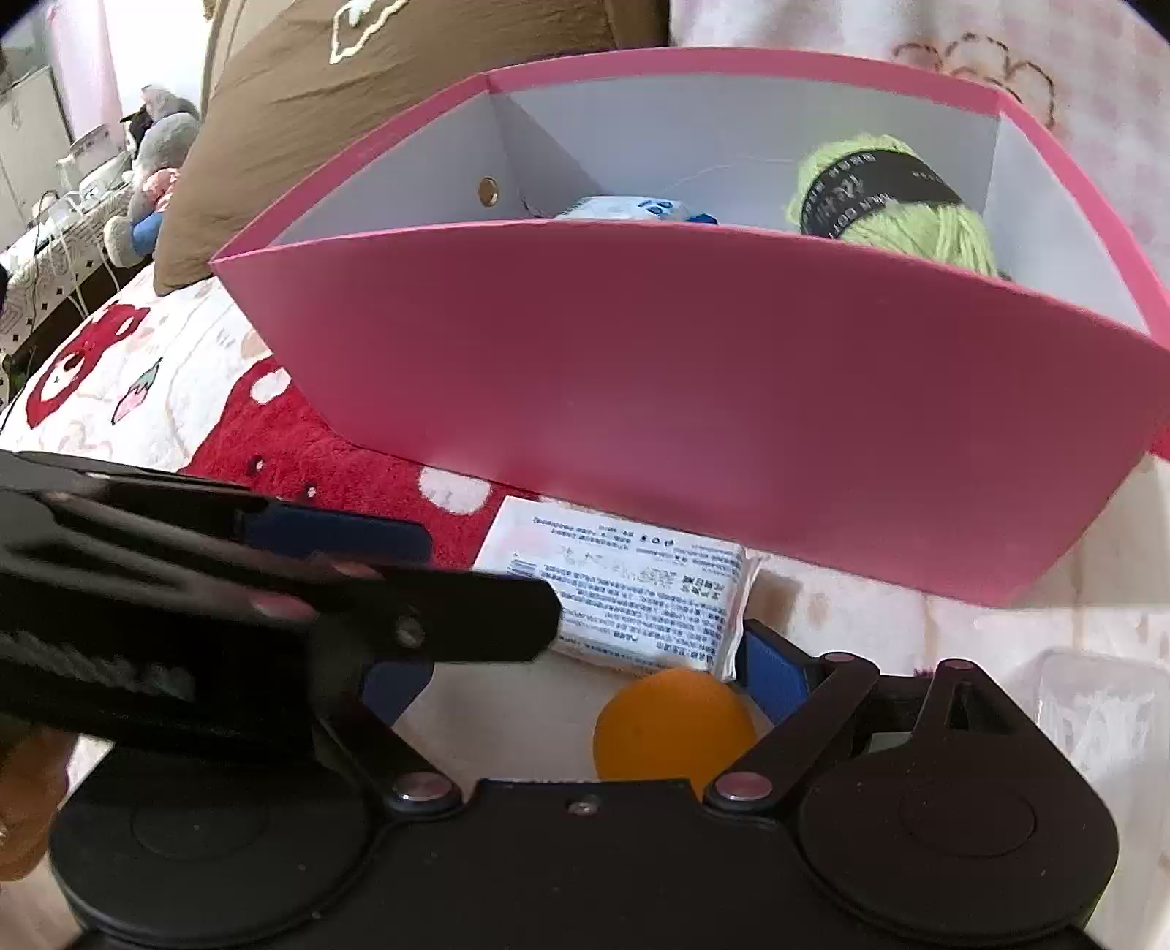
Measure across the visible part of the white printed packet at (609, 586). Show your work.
Real span ≈ 4.3 cm
Edge pixels: (592, 663), (625, 521)
Span in the image = √((625 − 592)² + (663 − 521)²) = 146 px
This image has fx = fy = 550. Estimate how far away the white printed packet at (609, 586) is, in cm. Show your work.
Depth = focal length × real span / span in the image = 550 × 4.3 / 146 = 16.2 cm
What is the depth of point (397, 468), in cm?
22.0
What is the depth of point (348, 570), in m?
0.087
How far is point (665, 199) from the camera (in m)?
0.276
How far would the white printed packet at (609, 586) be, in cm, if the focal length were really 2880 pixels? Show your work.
Depth = focal length × real span / span in the image = 2880 × 4.3 / 146 = 84.8 cm
